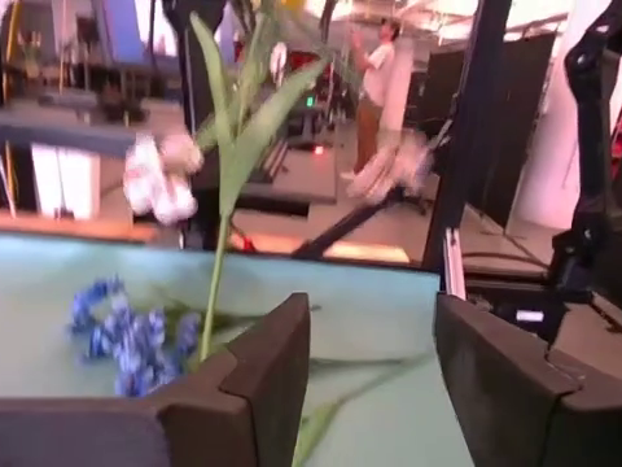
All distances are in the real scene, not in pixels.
[INFO] Euclidean pixel 493,383–pixel 346,432: 0.327 m
[INFO] farthest of pixel 195,82 and pixel 298,350: pixel 195,82
[INFO] distance camera to pixel 493,383: 0.073 m
[INFO] pixel 577,284 z-depth: 0.670 m
[INFO] nearer item, pixel 11,318 vs pixel 537,83: pixel 11,318
[INFO] pixel 346,432 distance from lens: 0.364 m
[INFO] true distance pixel 537,83 to pixel 577,284: 3.449 m
